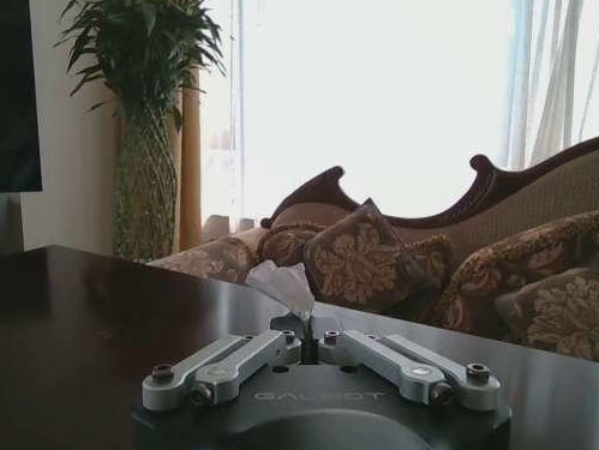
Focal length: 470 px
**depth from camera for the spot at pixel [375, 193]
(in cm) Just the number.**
248

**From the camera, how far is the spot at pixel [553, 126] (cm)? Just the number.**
208

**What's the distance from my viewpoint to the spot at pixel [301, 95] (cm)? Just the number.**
258

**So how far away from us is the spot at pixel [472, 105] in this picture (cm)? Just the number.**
222

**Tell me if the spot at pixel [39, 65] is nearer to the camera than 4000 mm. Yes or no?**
Yes

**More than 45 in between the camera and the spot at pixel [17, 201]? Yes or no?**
Yes

